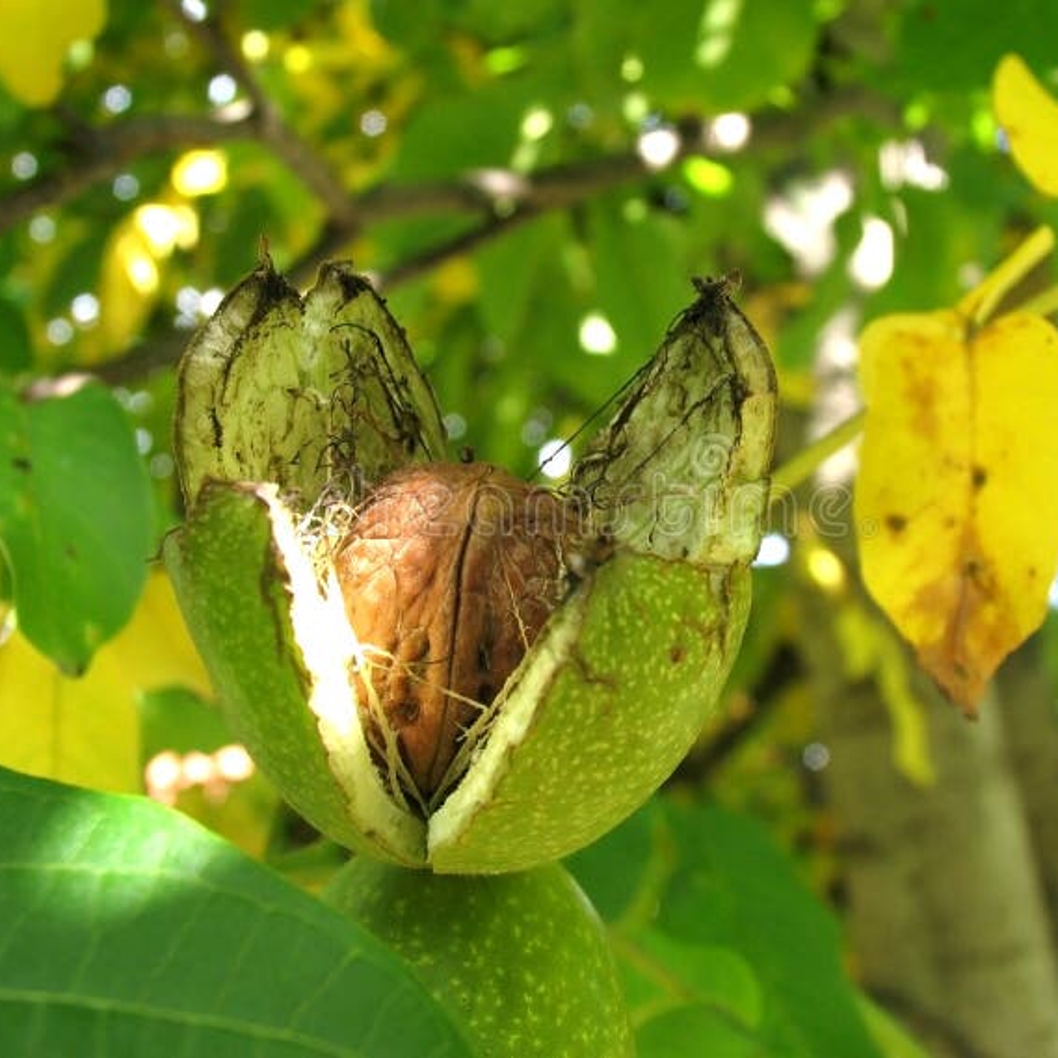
1. What depth does the camera see the green walnut husk at (599, 636) at, in inches? Answer in JSON.
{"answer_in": 8.5}
2. What's the distance to the brown walnut shell at (443, 605) from the camera position, in inches? Answer in JSON.
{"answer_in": 9.5}
3. Camera-wise, point (614, 515) or point (54, 856), which is closer? Answer in JSON.
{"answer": "point (54, 856)"}
4. I'd like the distance from the camera to the yellowing leaf with brown spot at (967, 482). [inches] Answer in JSON.
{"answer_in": 10.6}
5. How long would a straight line from the yellowing leaf with brown spot at (967, 482) to the green walnut husk at (599, 636) be, in inches? Answer in JSON.
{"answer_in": 2.8}
6. What's the camera depth reading for point (357, 463), in inches? Answer in JSON.
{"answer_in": 10.2}
7. Quick one: depth of point (488, 846), in inches? Answer in JSON.
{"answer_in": 8.8}
